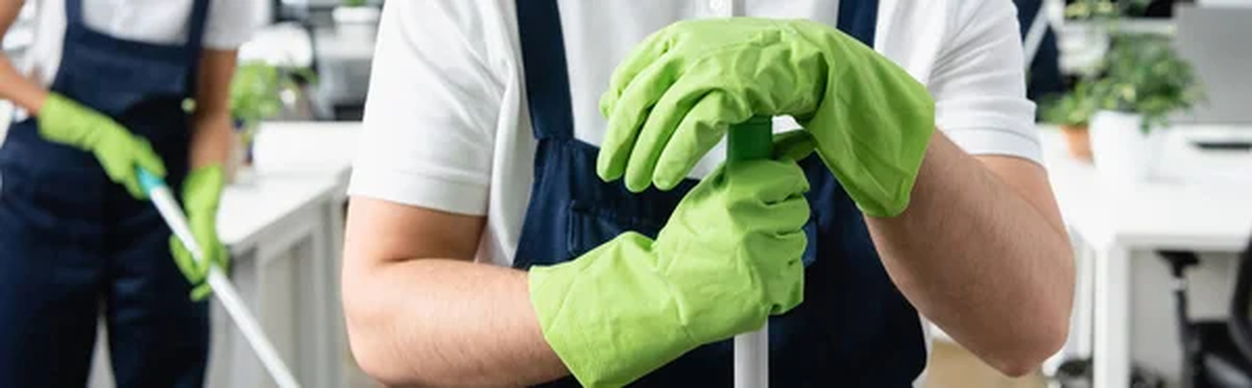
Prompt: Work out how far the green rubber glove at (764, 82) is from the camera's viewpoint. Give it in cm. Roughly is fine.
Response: 167 centimeters.

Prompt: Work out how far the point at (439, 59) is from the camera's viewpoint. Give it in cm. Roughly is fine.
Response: 204 centimeters.

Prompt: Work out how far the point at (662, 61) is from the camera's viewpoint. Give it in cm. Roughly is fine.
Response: 169 centimeters.

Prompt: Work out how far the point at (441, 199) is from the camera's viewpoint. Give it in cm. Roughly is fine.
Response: 203 centimeters.

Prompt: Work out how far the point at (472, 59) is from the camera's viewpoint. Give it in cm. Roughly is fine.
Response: 203 centimeters.

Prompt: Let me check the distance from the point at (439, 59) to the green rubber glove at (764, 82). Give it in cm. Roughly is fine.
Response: Around 45 centimeters.

